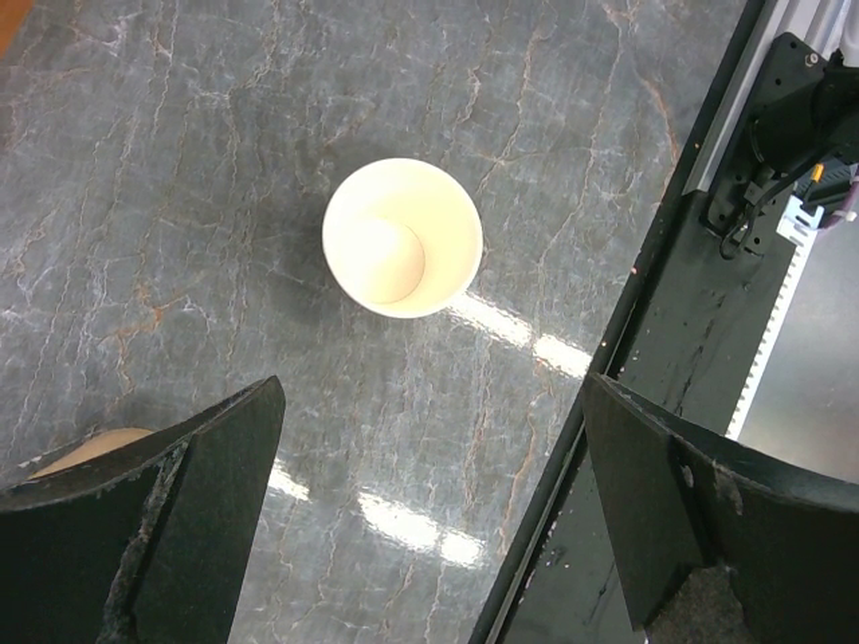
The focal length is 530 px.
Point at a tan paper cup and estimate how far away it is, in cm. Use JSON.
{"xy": [400, 227], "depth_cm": 37.6}
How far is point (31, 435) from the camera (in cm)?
32.0
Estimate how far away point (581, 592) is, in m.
0.41
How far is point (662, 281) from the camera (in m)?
0.44
